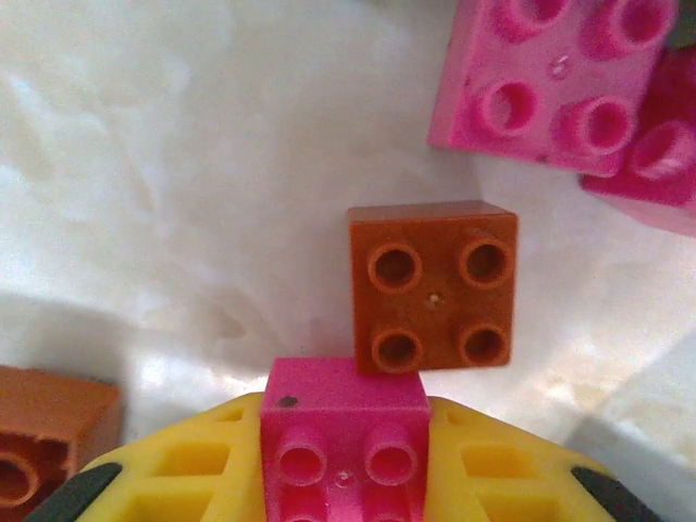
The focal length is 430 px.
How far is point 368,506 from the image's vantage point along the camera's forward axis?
8.4cm

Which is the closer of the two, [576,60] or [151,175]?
[576,60]

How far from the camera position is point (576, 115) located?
69 millimetres

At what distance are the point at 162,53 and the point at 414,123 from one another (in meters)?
0.05

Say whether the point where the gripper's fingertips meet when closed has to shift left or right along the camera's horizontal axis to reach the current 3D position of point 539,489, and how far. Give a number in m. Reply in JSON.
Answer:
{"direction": "right", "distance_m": 0.027}

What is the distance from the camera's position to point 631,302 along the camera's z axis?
4.06 inches

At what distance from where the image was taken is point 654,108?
0.07m

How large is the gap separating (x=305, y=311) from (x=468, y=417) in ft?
0.14

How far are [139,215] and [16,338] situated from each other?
4.6 centimetres

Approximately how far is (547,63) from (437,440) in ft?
0.21

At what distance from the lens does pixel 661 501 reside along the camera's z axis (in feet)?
0.39

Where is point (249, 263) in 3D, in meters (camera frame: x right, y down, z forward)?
(-0.021, 0.000, 0.100)

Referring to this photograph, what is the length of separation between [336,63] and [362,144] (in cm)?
1.7

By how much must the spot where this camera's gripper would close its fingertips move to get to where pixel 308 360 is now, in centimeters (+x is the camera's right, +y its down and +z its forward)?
(-0.8, -1.3, 0.3)

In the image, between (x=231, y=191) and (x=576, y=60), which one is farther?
(x=231, y=191)

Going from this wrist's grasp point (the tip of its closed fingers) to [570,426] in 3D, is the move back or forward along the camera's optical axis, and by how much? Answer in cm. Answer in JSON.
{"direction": "forward", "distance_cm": 1.9}

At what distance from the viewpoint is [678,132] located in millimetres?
67

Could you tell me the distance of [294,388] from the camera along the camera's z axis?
0.09m

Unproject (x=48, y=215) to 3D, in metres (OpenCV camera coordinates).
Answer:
(-0.066, -0.011, 0.096)

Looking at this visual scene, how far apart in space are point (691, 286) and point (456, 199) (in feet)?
0.20

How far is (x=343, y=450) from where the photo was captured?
8.1 cm

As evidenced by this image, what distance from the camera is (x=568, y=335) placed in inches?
4.15

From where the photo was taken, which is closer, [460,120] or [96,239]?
[460,120]

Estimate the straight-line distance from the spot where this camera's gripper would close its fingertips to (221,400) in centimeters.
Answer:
3.5

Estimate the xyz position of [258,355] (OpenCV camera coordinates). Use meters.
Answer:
(-0.020, 0.022, 0.106)
